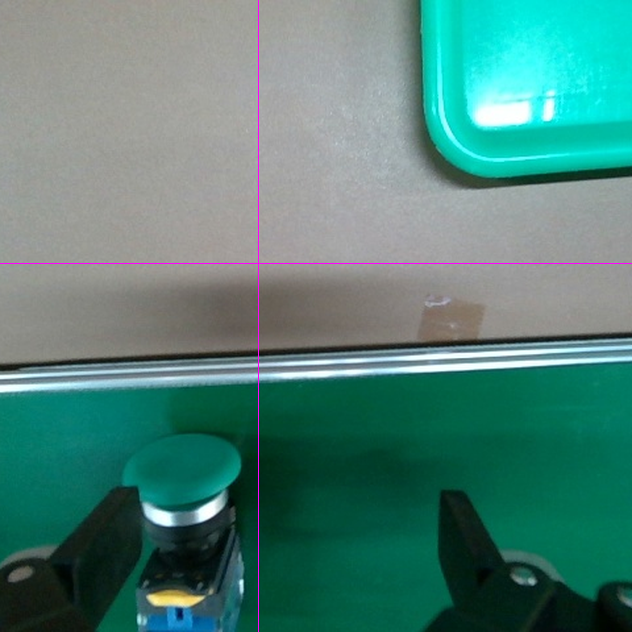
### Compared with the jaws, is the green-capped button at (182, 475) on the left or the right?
left

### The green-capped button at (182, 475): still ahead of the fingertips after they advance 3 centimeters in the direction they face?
no

